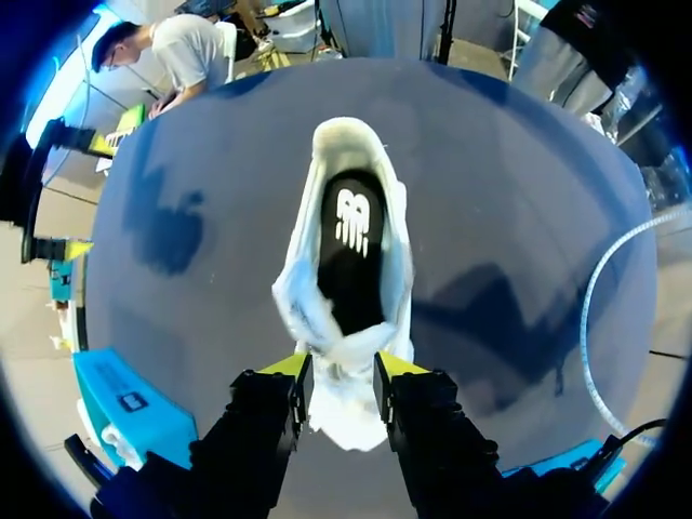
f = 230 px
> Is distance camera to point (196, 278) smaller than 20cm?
No
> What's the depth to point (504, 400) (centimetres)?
19.0cm
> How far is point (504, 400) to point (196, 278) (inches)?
17.3in
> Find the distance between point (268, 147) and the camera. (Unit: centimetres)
27.9cm
